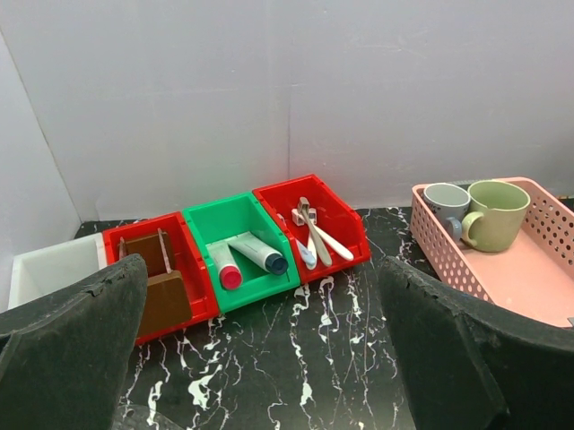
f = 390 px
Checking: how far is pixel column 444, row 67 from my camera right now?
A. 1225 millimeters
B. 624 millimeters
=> B
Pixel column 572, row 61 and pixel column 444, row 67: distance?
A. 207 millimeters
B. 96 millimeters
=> A
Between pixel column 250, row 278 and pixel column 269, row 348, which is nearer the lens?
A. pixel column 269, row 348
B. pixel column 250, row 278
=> A
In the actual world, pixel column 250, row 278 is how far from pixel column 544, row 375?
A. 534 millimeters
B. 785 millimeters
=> A
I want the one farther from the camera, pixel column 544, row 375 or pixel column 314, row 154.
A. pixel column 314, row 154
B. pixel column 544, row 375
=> A
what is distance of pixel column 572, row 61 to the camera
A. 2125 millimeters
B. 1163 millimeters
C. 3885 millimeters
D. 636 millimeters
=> D
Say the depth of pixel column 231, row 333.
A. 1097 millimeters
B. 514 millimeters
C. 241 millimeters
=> B
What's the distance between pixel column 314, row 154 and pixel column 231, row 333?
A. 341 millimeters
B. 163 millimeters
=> A
